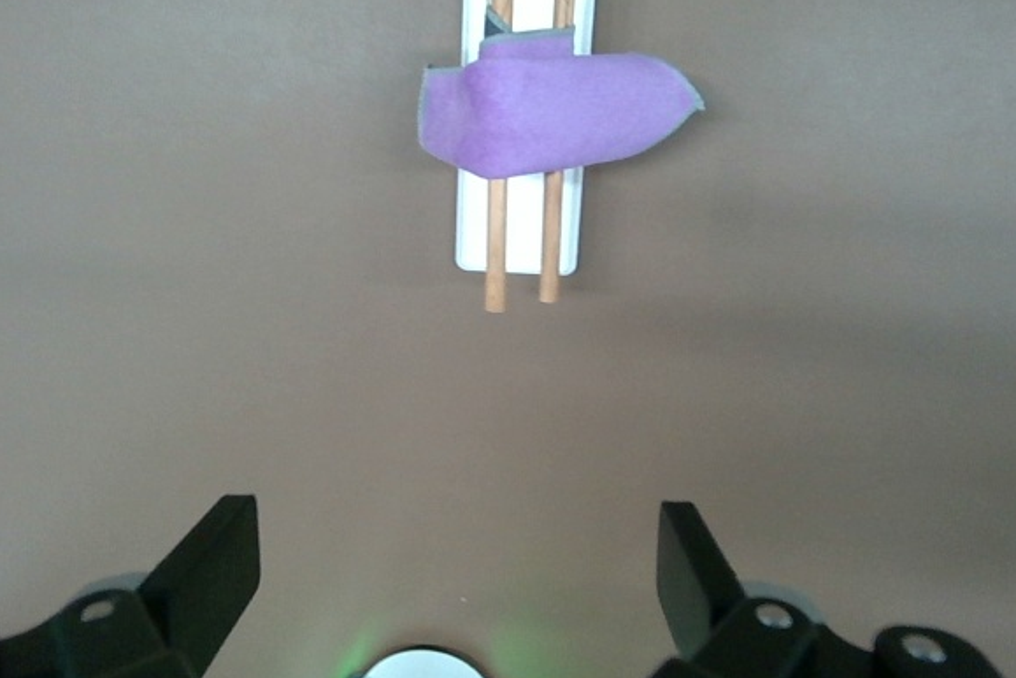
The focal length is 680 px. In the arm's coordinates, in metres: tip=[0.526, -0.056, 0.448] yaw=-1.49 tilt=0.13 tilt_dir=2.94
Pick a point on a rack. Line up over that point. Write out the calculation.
Rack: at (520, 229)
Going straight down, the gripper lands at: (505, 271)
Gap right in the picture ≈ 0.010 m
Gap up in the picture ≈ 0.018 m
Picture right, in the arm's axes = (cos(yaw), sin(yaw)) = (cos(-1.49), sin(-1.49)) = (0.081, -0.997)
Picture up, in the arm's axes = (-sin(yaw), cos(yaw)) = (0.997, 0.081)
Move = gap right × picture right + gap up × picture up = 0.010 × (0.081, -0.997) + 0.018 × (0.997, 0.081) = (0.019, -0.009) m
Goal = tip + move = (0.526, -0.056) + (0.019, -0.009) = (0.545, -0.065) m
Length of the move = √(0.019² + (-0.009)²) = 0.021 m
Already lined up (within 0.02 m)? 0.021 ≥ 0.02, so no
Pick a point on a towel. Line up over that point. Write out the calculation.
Towel: at (551, 115)
Going straight down, the gripper lands at: (505, 271)
Gap right in the picture ≈ 0.033 m
Gap up in the picture ≈ 0.109 m
Picture right, in the arm's axes = (cos(yaw), sin(yaw)) = (cos(-1.49), sin(-1.49)) = (0.081, -0.997)
Picture up, in the arm's axes = (-sin(yaw), cos(yaw)) = (0.997, 0.081)
Move = gap right × picture right + gap up × picture up = 0.033 × (0.081, -0.997) + 0.109 × (0.997, 0.081) = (0.111, -0.024) m
Goal = tip + move = (0.526, -0.056) + (0.111, -0.024) = (0.637, -0.080) m
Length of the move = √(0.111² + (-0.024)²) = 0.114 m
Already lined up (within 0.02 m)? 0.114 ≥ 0.02, so no
